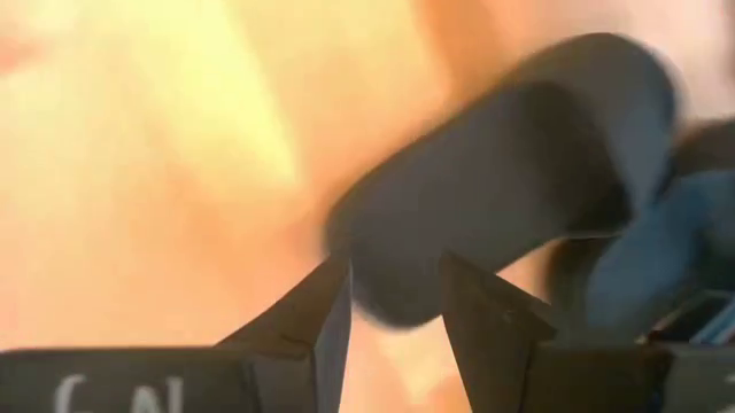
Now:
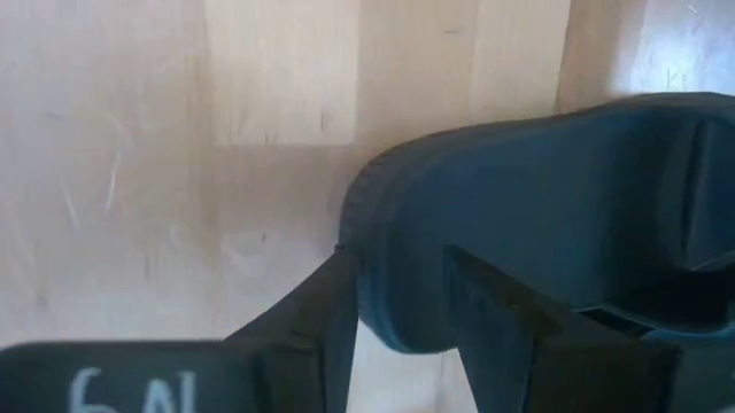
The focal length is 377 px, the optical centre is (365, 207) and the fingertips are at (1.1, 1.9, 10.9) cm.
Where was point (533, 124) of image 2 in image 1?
[438, 132]
